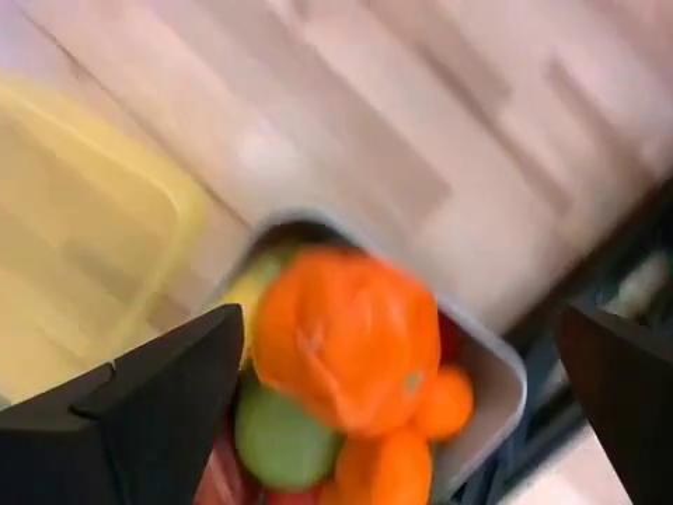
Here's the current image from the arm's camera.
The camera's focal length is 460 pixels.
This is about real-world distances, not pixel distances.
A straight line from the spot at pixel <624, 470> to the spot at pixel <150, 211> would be 24.5 centimetres long.
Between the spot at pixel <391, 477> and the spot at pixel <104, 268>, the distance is 19.3 centimetres.
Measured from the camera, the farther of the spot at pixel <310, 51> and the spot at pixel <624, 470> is the spot at pixel <310, 51>.
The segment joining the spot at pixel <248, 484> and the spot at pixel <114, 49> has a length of 23.1 centimetres.
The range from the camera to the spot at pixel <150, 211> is 26.0 centimetres.
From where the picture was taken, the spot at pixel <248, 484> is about 23.4 centimetres away.
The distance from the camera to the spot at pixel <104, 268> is 26.9 centimetres.
